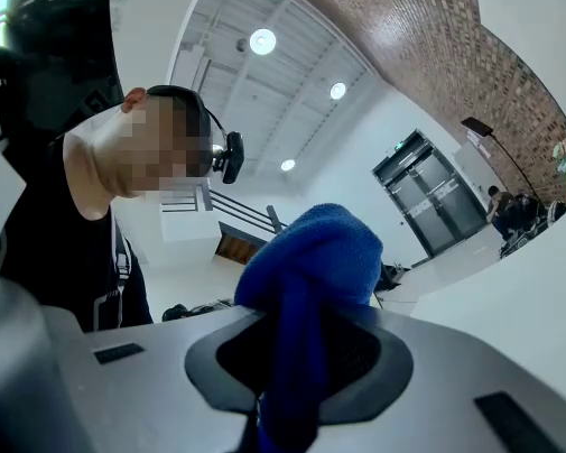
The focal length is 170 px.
The photo places point (202, 229) at a depth of 3.33 meters.
Going straight from point (406, 77) to point (268, 146) covers 4.99 meters.
Of point (406, 77) and point (251, 168), the more remote from the camera is point (251, 168).
In camera coordinates, point (248, 255) has a depth of 4.67 meters.
In camera coordinates, point (354, 119) has a depth of 5.17 meters.
